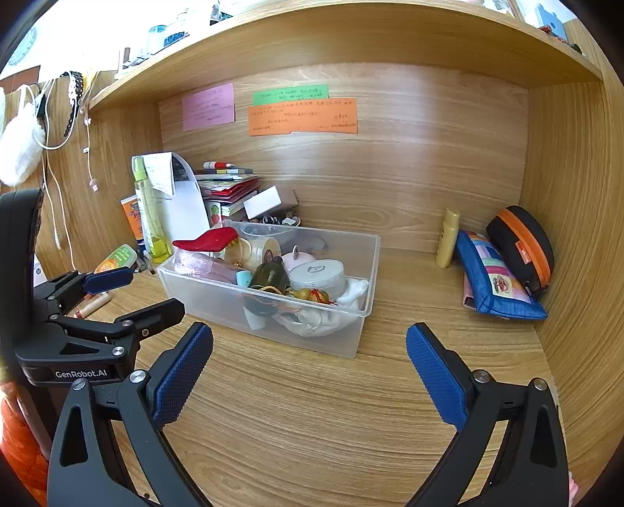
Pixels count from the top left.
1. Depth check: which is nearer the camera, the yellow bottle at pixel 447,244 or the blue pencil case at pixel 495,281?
The blue pencil case.
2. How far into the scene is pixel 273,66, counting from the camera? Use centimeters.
31.2 centimeters.
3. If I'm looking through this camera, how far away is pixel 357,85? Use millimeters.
316 millimeters.
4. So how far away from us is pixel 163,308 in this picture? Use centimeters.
13.5 centimeters.
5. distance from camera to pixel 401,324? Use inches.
11.0 inches.
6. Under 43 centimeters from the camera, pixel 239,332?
Yes.
